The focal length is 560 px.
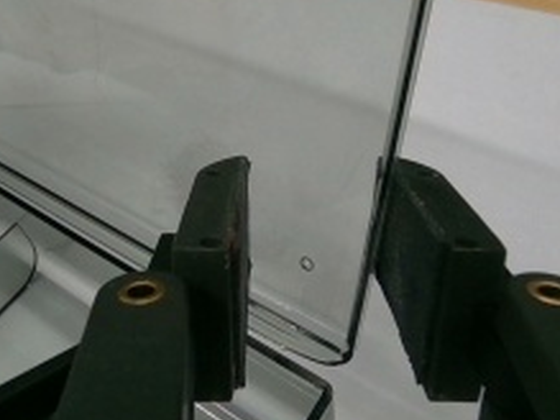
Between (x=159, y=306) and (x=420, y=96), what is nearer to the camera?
(x=159, y=306)

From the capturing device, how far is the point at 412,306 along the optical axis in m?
0.084

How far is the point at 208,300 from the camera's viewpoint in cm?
7.5

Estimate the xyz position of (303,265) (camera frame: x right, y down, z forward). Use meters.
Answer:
(0.004, 0.010, 0.104)

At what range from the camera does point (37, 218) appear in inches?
6.70

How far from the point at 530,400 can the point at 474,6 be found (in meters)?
0.241

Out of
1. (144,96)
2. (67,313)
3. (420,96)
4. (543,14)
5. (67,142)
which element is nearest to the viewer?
(144,96)

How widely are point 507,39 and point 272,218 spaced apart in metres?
0.190

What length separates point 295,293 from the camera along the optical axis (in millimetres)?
109

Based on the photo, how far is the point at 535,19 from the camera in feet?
0.822

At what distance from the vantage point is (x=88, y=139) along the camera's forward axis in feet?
0.467

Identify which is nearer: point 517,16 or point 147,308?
point 147,308

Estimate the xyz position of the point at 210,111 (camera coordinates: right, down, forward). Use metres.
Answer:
(-0.013, -0.018, 0.102)

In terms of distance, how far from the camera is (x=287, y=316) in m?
0.114

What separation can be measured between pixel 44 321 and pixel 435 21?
0.210 m

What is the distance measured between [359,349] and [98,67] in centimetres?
10.7

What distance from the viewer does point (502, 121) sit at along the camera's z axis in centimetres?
21.5

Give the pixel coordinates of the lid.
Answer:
[164,88]
